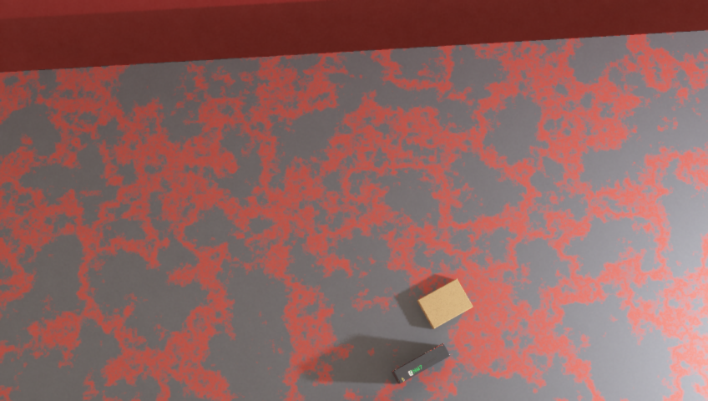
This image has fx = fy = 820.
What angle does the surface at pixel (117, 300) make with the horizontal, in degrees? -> Around 0 degrees
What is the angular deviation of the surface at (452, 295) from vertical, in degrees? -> Around 90 degrees
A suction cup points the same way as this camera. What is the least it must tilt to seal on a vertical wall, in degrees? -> Around 77 degrees
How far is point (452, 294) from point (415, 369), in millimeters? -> Around 106 mm
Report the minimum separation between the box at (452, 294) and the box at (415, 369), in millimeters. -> Around 20 mm
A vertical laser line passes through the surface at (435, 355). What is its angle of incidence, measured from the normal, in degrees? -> Around 0 degrees
